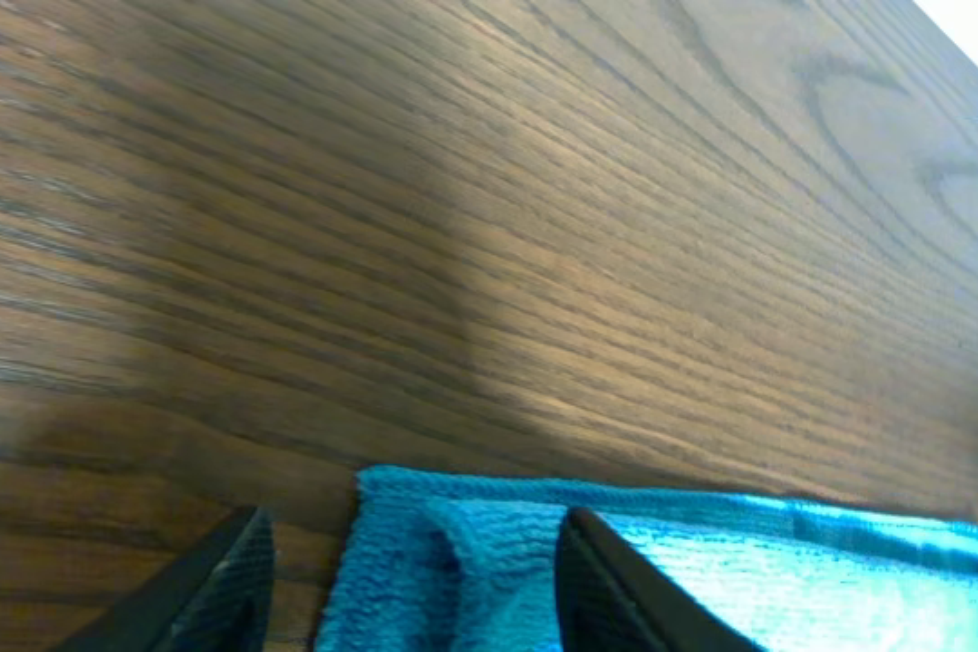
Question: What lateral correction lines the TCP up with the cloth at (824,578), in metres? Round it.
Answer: 0.11 metres to the right, roughly.

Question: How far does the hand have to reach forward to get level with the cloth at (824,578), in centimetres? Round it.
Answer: 4 centimetres or so.

